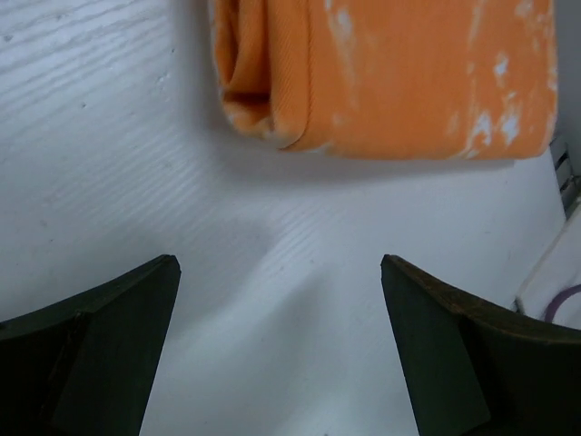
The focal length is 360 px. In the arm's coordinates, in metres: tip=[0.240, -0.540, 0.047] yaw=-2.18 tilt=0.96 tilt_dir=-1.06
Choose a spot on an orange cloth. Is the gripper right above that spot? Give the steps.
Orange cloth: pixel (368, 79)
Spot straight below the gripper: (250, 253)
Offset right in the image ≈ 0.020 m
Offset up in the image ≈ 0.070 m
Image right, in the arm's axes = (cos(yaw), sin(yaw)) = (cos(-2.18), sin(-2.18)) = (-0.572, -0.820)
Image up, in the arm's axes = (-sin(yaw), cos(yaw)) = (0.820, -0.572)
Move = offset right · image right + offset up · image up = 0.020 · (-0.572, -0.820) + 0.070 · (0.820, -0.572) = (0.046, -0.056) m
Target = tip + move = (0.240, -0.540) + (0.046, -0.056) = (0.286, -0.596) m
Distance to move = √(0.046² + (-0.056)²) = 0.072 m
Lined up (within 0.02 m)? 0.072 ≥ 0.02, so no
